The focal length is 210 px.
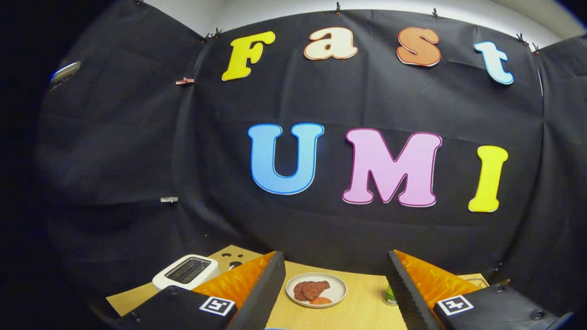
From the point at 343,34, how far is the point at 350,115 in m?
0.503

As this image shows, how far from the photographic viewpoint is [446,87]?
613 mm

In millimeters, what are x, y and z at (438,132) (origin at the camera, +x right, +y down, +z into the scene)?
(523, -145, 626)

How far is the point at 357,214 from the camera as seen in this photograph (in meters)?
0.742

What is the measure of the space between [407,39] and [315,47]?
0.437 metres

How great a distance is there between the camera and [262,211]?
0.912 m

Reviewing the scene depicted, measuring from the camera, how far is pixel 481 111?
54.5 cm

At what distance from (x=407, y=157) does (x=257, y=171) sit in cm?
61.8

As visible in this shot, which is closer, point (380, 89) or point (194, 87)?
point (380, 89)

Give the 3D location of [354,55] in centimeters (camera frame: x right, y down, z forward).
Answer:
(23.5, -55.4, 77.1)

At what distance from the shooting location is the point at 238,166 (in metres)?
0.961

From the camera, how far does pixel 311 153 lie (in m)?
0.815

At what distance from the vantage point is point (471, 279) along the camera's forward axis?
0.431 meters

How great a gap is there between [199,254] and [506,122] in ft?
5.682

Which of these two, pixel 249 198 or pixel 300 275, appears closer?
pixel 300 275

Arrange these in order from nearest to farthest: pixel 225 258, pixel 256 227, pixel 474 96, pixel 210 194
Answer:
pixel 474 96 < pixel 225 258 < pixel 256 227 < pixel 210 194

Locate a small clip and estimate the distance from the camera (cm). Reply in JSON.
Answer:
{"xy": [169, 199], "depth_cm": 102.4}

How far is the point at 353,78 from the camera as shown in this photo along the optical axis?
761 mm
